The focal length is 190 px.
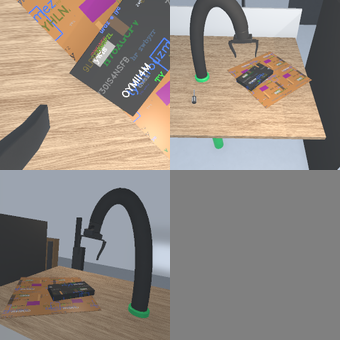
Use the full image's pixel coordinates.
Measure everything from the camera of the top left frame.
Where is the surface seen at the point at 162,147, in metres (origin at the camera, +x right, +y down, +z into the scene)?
(0.147, 0.118, 0.353)

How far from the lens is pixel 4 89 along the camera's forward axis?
341mm

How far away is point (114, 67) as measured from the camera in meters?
0.29

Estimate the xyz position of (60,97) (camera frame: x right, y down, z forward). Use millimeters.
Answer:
(-41, 21, 340)

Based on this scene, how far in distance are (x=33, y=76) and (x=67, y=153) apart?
0.15 m

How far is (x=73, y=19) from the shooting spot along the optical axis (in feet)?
0.99

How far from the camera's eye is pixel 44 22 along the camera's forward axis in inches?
12.04

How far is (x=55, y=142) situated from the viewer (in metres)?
0.36

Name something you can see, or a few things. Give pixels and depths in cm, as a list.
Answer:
- box (144,35): 27.2 cm

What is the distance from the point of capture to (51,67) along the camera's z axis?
1.072 ft

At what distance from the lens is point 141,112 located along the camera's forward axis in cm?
33.7

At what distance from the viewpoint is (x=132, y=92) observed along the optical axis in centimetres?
29.7
